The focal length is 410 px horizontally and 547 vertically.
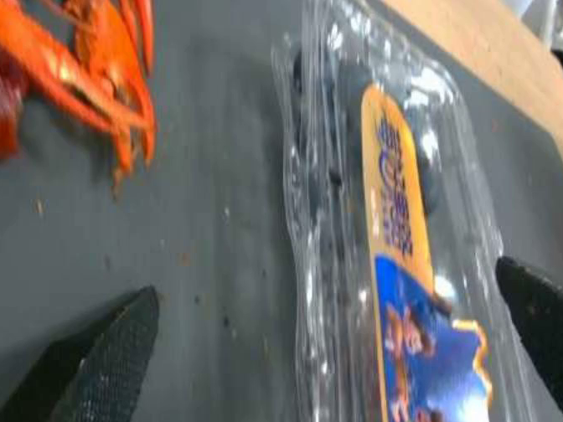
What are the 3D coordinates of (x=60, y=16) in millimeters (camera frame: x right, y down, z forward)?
(-75, -50, 143)

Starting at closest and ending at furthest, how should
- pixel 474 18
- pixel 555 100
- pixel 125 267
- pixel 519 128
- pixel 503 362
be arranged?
pixel 125 267, pixel 503 362, pixel 519 128, pixel 474 18, pixel 555 100

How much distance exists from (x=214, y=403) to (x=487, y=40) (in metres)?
0.524

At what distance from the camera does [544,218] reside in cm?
37.3

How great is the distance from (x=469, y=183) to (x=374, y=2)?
135 mm

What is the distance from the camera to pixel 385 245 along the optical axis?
0.508 ft

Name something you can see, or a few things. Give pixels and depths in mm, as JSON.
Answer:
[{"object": "lid", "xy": [399, 280], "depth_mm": 152}]

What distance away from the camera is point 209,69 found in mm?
188

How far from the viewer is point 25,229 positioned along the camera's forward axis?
0.115 metres

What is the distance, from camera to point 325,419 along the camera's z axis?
0.142 m

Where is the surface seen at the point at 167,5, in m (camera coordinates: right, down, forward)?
(-0.051, -0.069, 0.190)

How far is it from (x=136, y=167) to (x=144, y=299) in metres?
0.043

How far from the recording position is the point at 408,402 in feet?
0.443

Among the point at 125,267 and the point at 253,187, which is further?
the point at 253,187

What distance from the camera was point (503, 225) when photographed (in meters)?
0.312

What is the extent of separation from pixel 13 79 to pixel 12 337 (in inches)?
2.00

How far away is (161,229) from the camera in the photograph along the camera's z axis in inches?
5.51

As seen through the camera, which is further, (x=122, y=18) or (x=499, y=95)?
(x=499, y=95)
